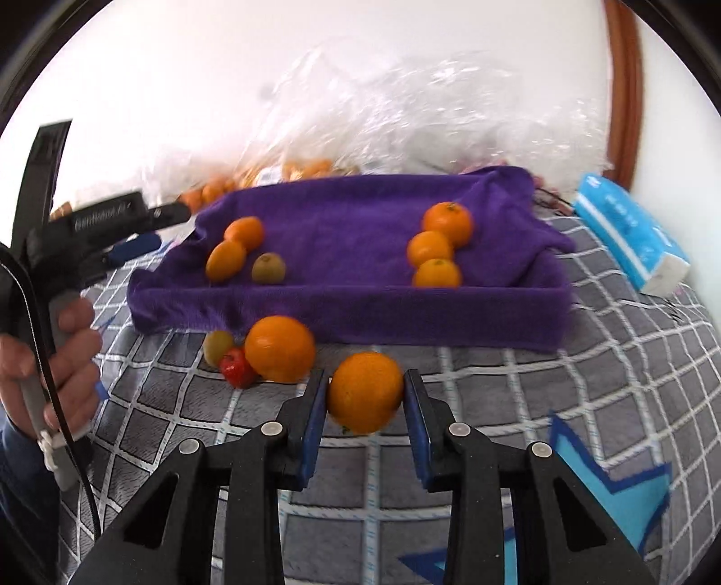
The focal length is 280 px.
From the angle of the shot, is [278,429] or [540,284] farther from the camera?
[540,284]

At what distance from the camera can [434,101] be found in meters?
0.250

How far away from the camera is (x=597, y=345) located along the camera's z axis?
0.139 metres

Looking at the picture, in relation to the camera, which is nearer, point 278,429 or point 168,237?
point 278,429

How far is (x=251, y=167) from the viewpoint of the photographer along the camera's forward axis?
0.375 metres

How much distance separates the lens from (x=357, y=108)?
327mm

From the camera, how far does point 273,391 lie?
5.96 inches

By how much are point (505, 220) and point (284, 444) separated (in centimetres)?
24.9

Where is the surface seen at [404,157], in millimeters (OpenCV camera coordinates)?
(49, -189, 313)

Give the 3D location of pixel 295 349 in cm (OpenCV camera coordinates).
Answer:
(-3.7, 2.2, 14.1)

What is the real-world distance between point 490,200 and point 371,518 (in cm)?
28.9

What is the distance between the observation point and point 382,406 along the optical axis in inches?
3.96

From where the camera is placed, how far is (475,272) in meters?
0.205

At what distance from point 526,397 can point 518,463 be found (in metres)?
0.085

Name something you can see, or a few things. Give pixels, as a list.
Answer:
- grey checked cloth (609,374)

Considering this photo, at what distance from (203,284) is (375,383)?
0.198 metres

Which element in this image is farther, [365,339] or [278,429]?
[365,339]

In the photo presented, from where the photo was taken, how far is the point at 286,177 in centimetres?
34.8
